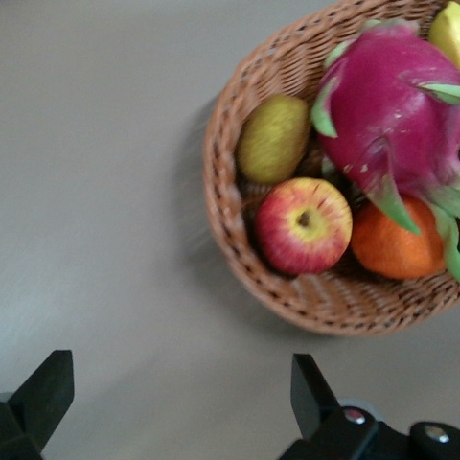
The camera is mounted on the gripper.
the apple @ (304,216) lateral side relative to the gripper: Right
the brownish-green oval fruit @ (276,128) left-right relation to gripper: Right
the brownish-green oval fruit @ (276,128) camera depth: 26 centimeters
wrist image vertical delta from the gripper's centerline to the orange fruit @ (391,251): Up 4 centimeters
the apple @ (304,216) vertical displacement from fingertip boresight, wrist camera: Up 7 centimeters
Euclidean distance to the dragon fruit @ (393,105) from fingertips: 20 centimeters
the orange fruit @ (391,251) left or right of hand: Right
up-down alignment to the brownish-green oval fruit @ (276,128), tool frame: Up 13 centimeters
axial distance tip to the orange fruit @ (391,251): 11 centimeters
